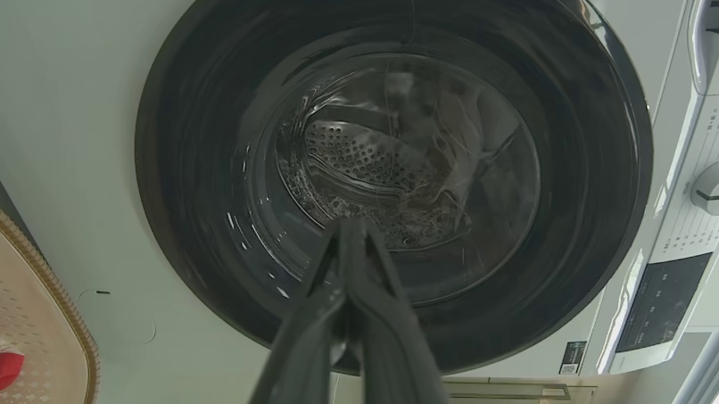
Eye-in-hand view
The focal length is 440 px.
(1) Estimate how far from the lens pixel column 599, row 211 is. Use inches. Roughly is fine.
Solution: 16
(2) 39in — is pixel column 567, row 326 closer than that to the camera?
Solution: yep
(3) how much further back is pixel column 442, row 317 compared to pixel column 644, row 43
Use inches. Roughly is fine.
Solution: 6
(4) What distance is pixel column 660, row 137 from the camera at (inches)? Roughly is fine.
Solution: 17
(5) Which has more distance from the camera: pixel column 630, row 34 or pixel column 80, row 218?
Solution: pixel column 80, row 218
